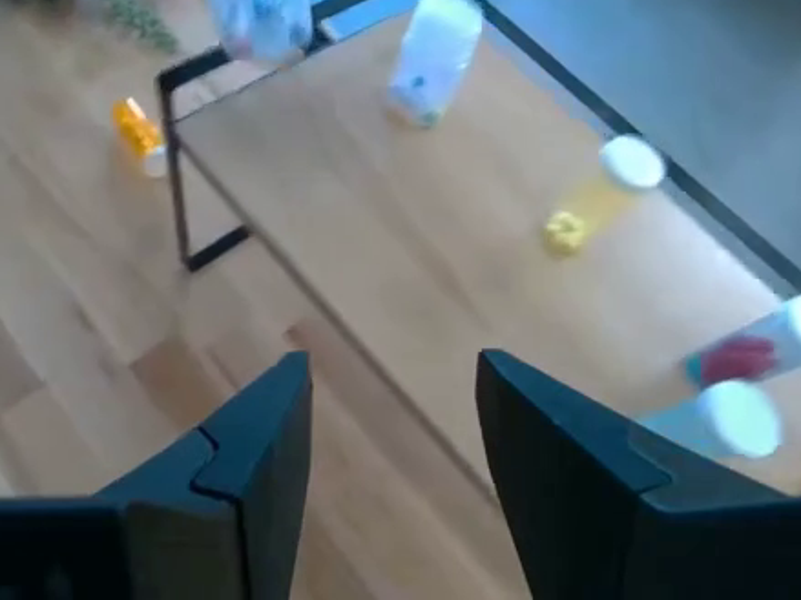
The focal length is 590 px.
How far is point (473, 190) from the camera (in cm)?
31.4
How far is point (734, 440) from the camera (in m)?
0.199
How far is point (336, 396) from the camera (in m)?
0.398
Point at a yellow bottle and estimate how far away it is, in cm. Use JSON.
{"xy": [630, 174], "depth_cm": 24.8}
